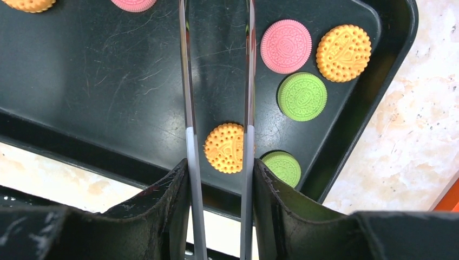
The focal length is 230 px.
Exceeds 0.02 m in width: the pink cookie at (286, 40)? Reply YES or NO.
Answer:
YES
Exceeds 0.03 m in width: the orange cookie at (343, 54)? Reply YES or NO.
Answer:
YES
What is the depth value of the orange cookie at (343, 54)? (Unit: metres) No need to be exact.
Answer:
0.20 m
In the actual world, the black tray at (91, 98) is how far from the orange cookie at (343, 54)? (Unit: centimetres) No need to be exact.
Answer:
23 cm
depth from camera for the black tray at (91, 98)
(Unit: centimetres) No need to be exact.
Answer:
21 cm
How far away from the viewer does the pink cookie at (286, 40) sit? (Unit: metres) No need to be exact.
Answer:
0.20 m
